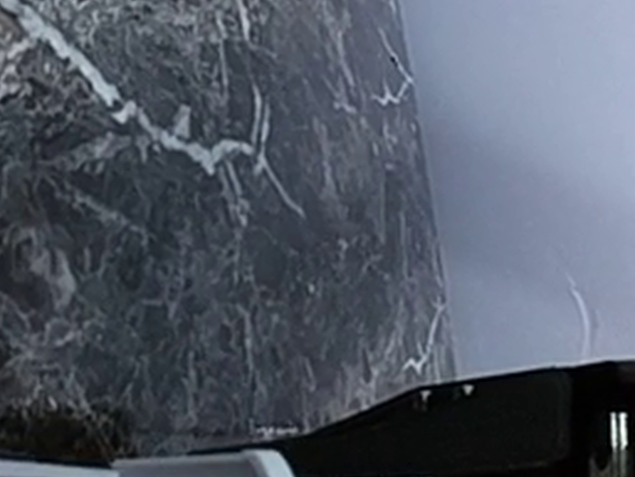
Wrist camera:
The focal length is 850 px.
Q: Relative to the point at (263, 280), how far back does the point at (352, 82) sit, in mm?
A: 170 mm
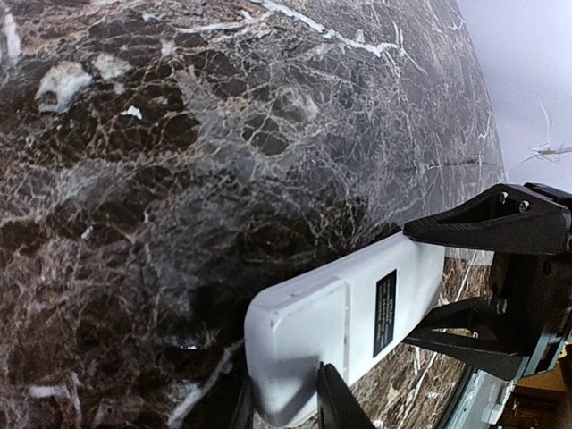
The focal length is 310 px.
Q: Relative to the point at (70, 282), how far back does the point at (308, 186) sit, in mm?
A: 56 mm
